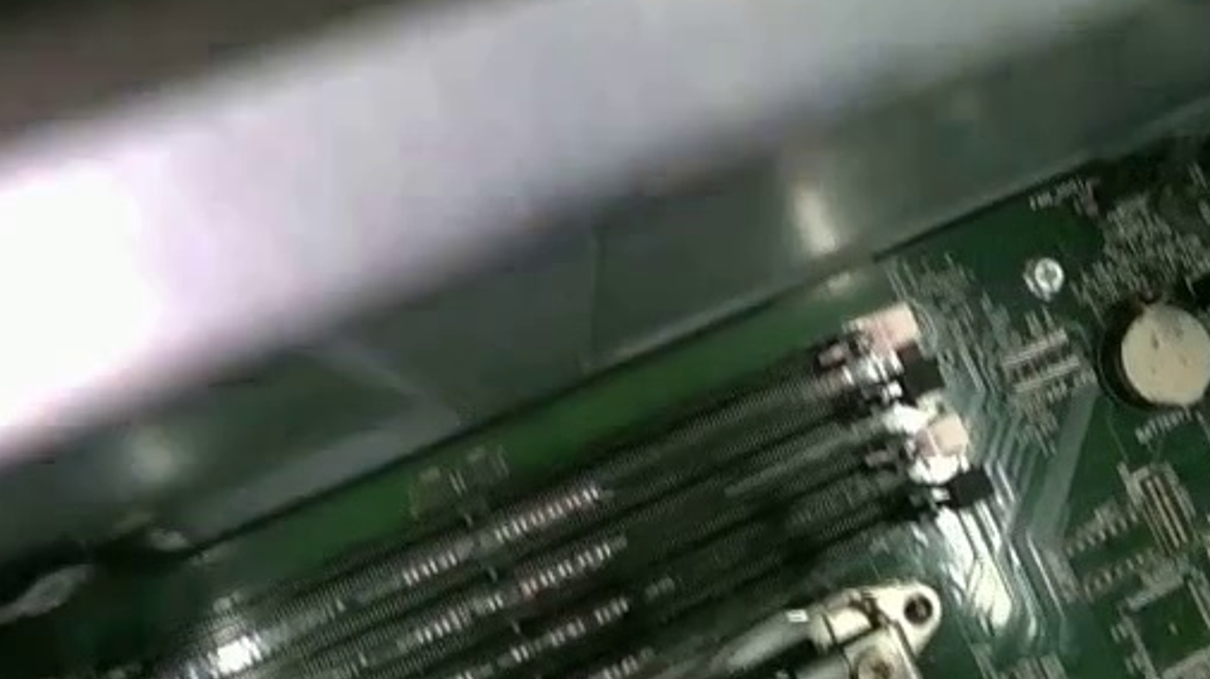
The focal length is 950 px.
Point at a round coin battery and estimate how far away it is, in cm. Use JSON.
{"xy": [1165, 350], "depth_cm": 18.4}
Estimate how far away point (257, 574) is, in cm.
16.1
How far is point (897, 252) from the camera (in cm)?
18.4
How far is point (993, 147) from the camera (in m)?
0.126
